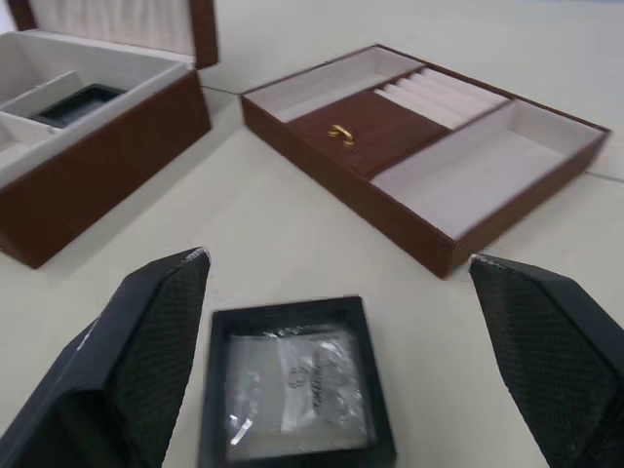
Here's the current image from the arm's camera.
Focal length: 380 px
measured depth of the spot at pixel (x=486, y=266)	9.5 centimeters.
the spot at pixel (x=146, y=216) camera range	24.6 centimeters.
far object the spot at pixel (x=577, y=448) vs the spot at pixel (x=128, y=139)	The spot at pixel (x=128, y=139).
